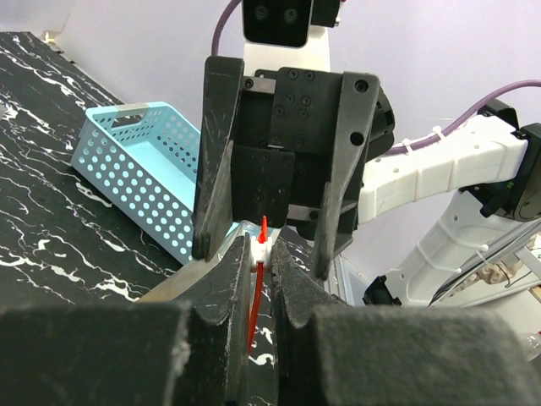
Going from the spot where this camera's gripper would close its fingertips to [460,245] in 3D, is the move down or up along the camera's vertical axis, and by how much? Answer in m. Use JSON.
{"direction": "down", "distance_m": 0.036}

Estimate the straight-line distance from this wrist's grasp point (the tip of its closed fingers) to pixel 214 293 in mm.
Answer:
66

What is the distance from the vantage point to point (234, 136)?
195mm

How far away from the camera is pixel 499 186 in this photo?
0.38 metres

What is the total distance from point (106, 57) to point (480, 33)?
74.4cm

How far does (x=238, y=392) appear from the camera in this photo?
0.07 metres

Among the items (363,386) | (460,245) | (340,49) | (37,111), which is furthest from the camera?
(340,49)

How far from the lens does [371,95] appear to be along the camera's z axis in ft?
0.60

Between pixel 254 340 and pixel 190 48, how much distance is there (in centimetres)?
57.2

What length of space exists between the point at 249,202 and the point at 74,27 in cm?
71.6

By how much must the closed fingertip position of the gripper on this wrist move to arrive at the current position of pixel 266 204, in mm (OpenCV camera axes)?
(3, -19, 62)

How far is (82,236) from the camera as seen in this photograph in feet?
1.24

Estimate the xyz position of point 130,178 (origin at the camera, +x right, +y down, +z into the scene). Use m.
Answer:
(-0.169, -0.034, 0.416)

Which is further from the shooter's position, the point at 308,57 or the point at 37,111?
the point at 37,111

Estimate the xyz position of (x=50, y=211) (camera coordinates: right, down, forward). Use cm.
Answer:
(-24.2, 0.8, 37.1)

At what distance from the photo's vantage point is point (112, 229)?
414 mm

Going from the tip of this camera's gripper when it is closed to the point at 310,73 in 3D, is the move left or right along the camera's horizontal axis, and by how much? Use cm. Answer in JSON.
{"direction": "right", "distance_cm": 2.9}

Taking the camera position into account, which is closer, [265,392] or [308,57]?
[308,57]

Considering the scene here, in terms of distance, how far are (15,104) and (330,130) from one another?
473mm

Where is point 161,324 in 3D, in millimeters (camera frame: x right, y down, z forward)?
(-10, 12, 32)

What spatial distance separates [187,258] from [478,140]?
14.35 inches

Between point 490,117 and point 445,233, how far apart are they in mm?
166

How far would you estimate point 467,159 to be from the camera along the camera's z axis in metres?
0.33

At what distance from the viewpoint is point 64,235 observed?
1.188 ft

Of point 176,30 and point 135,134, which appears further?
point 176,30

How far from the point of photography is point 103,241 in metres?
0.39

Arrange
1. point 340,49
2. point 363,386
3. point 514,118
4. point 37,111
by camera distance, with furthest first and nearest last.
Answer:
point 340,49 → point 37,111 → point 514,118 → point 363,386
